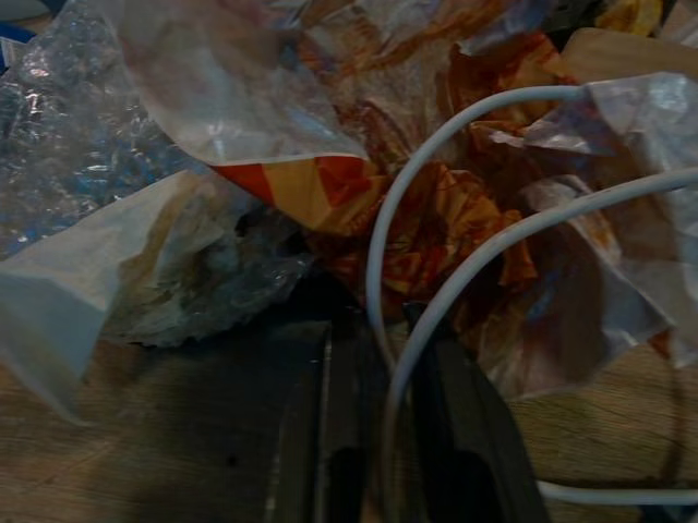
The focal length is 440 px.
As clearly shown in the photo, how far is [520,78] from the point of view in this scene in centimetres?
11.1

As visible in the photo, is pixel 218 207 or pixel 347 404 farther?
pixel 218 207

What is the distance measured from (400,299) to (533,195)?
0.039 metres

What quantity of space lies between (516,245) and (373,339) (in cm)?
3.6

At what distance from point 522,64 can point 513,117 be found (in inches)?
0.59

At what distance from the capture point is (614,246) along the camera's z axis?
8.7cm

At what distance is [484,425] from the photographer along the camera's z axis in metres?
0.070

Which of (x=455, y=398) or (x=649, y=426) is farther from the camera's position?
(x=649, y=426)

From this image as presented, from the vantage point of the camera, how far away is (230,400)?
120 millimetres

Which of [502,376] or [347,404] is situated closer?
[347,404]

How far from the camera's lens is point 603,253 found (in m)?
0.084

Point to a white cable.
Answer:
(444,298)

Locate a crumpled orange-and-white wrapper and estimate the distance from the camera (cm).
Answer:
[437,218], 10.4 cm

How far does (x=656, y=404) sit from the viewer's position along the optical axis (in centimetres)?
10.9

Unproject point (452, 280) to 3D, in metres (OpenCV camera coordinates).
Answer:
(0.019, 0.004, 0.082)

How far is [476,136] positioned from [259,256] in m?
0.062

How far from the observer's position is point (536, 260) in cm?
9.7

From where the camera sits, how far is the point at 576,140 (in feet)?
0.312

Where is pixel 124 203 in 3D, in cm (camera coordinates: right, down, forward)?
(-4.7, -1.1, 9.3)
